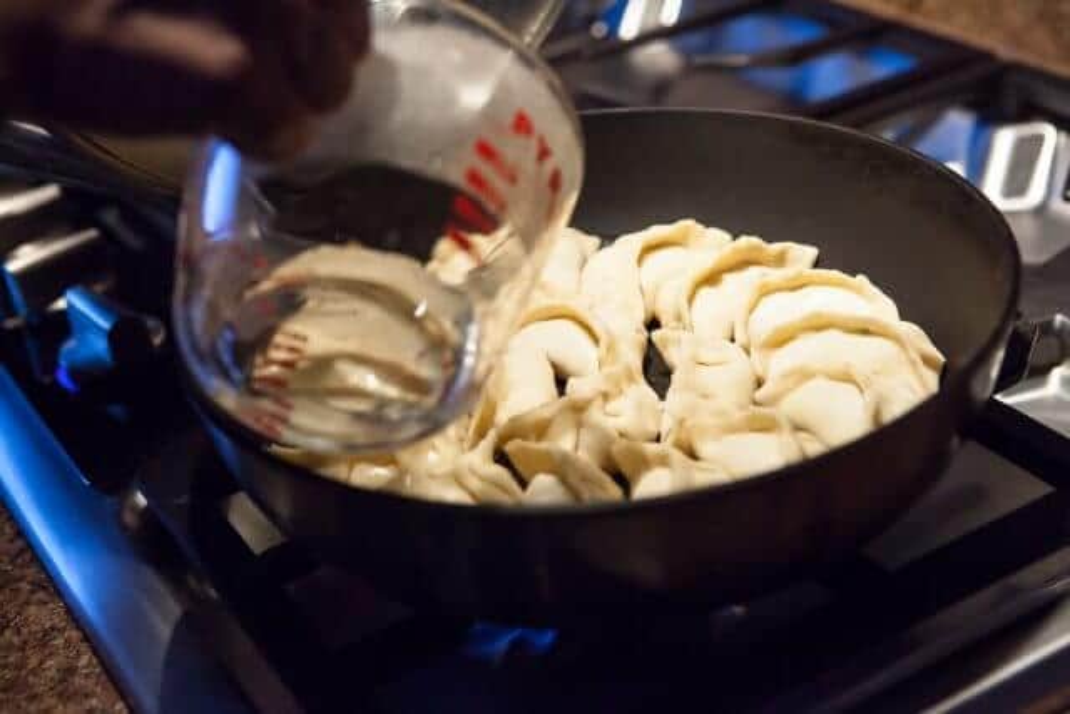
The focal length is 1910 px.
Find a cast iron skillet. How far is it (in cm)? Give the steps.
Position in the image: (729, 519)
Endpoints: (388, 592), (983, 198)
Span in pixels = √((983 - 388)² + (592 - 198)²) = 714 px
Real span ≈ 22.5 cm
Depth = focal length · real span / span in pixels = 1910 · 22.5 / 714 = 60.2 cm
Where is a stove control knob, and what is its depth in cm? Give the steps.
Position in the image: (104, 338)
Endpoints: (61, 348), (163, 328)
Span in pixels = √((163 - 61)² + (348 - 328)²) = 104 px
Real span ≈ 4.4 cm
Depth = focal length · real span / span in pixels = 1910 · 4.4 / 104 = 80.8 cm
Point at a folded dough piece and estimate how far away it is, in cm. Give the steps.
Position in the image: (853, 357)
Endpoints: (753, 346), (940, 368)
Span in pixels = √((940 - 753)² + (368 - 346)²) = 188 px
Real span ≈ 6.9 cm
Depth = focal length · real span / span in pixels = 1910 · 6.9 / 188 = 70.1 cm
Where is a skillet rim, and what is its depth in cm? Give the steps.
Position in the image: (681, 495)
Endpoints: (293, 475), (1008, 228)
Span in pixels = √((1008 - 293)² + (475 - 228)²) = 756 px
Real span ≈ 23.8 cm
Depth = focal length · real span / span in pixels = 1910 · 23.8 / 756 = 60.1 cm
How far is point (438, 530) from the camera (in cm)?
56.8
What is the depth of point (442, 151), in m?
0.592
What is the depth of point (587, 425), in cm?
68.3
